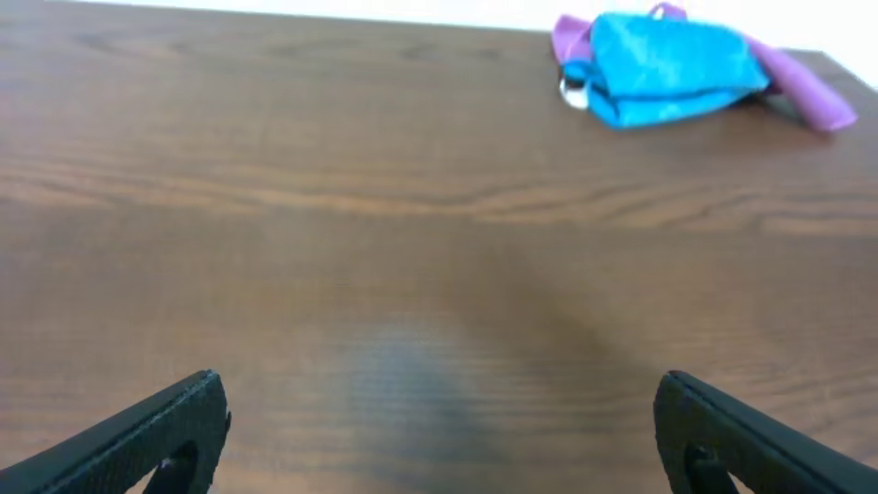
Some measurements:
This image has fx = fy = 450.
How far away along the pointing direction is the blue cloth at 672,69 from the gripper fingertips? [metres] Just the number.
0.365
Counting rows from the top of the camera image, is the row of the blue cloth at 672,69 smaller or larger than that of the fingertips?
smaller
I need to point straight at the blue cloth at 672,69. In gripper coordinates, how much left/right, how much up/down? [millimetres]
right: 215 and up: 50
